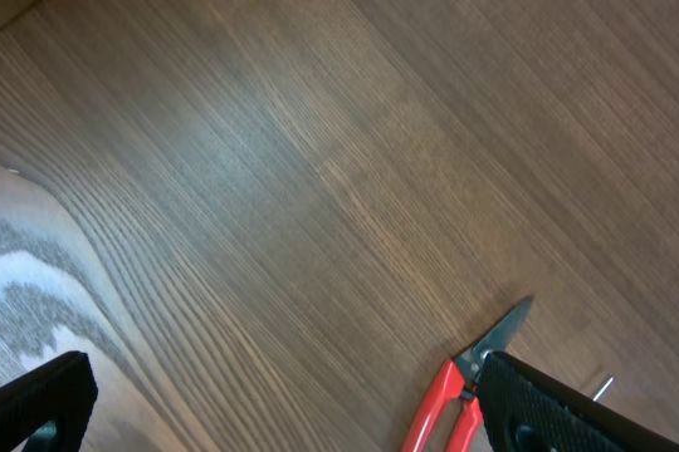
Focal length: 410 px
What's the horizontal offset of the red pliers from the tool tip in this view?
=> 0.123 m right
How far should I advance the hand so its fingertips are level with the red pliers?
=> 0.151 m
